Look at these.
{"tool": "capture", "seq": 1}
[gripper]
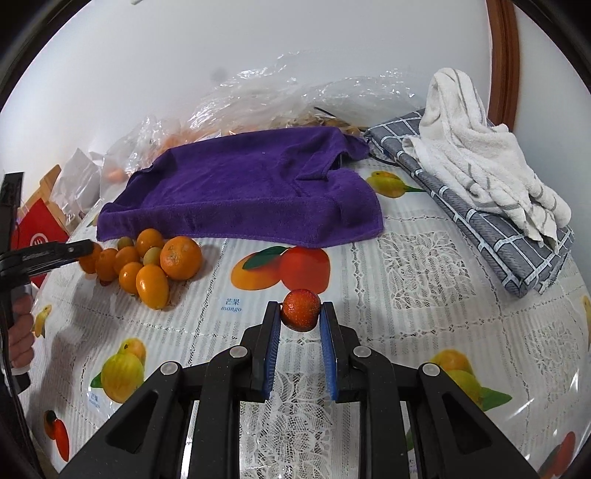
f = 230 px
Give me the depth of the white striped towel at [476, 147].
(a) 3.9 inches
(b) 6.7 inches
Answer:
(b)
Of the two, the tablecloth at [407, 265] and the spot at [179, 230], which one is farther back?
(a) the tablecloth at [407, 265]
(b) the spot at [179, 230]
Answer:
(b)
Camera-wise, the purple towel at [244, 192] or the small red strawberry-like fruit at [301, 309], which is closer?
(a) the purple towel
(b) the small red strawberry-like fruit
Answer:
(b)
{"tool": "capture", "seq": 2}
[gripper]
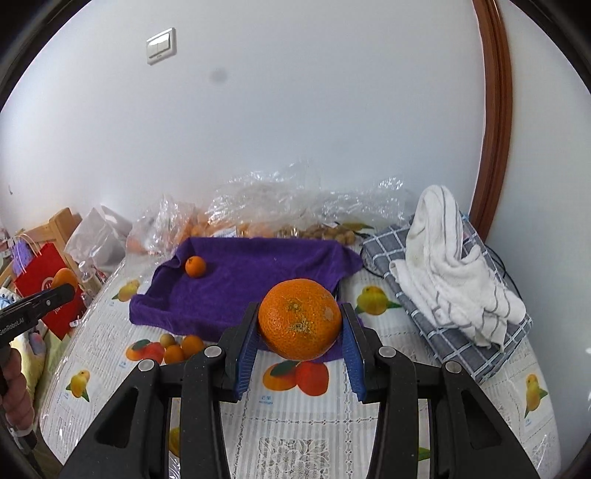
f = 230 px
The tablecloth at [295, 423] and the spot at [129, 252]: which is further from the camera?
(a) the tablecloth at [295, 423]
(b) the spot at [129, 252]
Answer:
(b)
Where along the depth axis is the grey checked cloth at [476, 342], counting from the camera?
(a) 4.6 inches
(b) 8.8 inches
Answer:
(b)
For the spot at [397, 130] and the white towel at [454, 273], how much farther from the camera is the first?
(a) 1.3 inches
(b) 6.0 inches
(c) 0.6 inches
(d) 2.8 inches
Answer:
(b)
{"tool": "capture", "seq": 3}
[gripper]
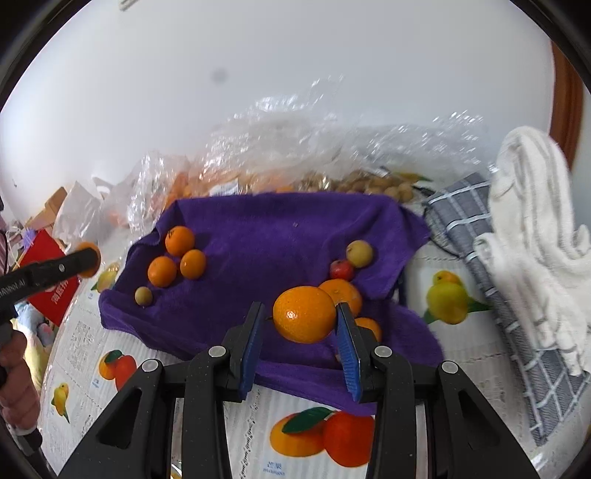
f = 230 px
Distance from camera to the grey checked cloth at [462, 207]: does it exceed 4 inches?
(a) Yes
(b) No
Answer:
(a)
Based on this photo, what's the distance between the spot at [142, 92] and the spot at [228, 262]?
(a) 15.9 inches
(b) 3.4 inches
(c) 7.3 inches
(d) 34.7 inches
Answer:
(a)
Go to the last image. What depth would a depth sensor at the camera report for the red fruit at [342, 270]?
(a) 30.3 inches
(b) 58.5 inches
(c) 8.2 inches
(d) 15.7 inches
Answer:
(c)
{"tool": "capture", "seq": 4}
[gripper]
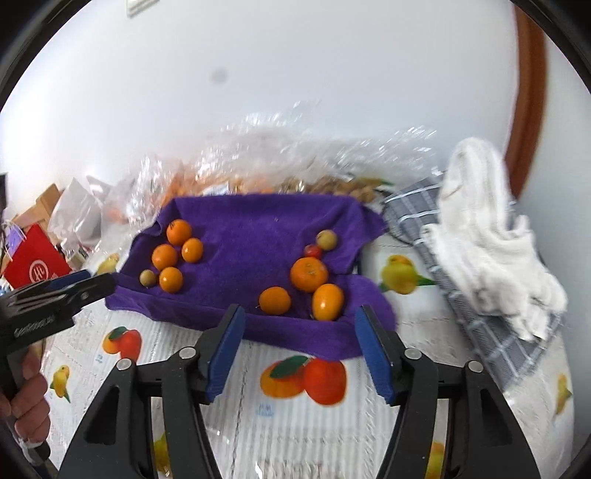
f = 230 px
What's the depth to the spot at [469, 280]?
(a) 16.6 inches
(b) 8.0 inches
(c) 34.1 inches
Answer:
(b)
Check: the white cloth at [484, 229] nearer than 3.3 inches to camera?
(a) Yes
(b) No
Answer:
(b)
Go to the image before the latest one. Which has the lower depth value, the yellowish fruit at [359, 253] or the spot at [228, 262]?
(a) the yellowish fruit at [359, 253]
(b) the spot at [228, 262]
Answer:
(a)
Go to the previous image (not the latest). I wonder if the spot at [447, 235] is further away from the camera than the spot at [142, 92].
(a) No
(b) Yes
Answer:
(a)
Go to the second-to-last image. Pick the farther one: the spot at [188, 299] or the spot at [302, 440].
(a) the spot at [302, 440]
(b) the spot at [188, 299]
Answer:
(b)
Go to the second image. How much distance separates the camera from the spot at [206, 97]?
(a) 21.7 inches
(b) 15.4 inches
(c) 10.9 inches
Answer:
(b)
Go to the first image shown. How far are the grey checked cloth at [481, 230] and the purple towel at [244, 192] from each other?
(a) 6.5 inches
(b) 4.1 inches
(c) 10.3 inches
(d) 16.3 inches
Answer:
(c)
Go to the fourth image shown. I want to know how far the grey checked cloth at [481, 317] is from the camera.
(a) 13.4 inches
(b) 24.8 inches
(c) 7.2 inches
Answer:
(c)
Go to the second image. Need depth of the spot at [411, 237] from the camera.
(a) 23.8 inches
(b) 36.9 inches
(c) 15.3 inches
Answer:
(c)
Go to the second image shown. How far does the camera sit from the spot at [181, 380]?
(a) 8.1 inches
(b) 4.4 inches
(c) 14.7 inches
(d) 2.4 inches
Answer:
(d)
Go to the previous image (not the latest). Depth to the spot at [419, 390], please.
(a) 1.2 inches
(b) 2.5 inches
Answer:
(b)
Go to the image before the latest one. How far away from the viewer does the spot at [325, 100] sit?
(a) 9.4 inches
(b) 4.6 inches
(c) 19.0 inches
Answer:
(a)
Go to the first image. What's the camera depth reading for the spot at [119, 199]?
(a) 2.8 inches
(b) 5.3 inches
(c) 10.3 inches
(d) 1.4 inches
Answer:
(c)
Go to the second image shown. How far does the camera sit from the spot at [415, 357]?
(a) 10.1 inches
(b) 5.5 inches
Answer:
(a)
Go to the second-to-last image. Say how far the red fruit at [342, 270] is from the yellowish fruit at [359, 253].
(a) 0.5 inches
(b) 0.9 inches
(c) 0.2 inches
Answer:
(b)
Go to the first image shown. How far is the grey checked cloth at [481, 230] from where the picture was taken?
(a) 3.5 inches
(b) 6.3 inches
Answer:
(b)
